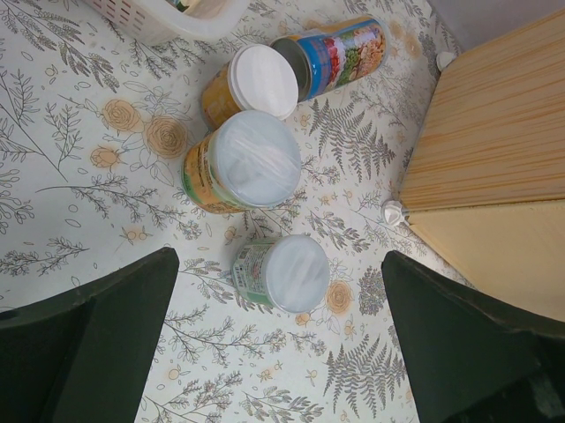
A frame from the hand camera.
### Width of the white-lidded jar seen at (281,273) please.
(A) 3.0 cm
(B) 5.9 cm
B

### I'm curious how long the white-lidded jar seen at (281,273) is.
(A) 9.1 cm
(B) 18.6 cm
A

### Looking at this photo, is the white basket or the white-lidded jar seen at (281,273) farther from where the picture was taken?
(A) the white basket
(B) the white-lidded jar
B

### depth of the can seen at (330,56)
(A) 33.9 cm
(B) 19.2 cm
A

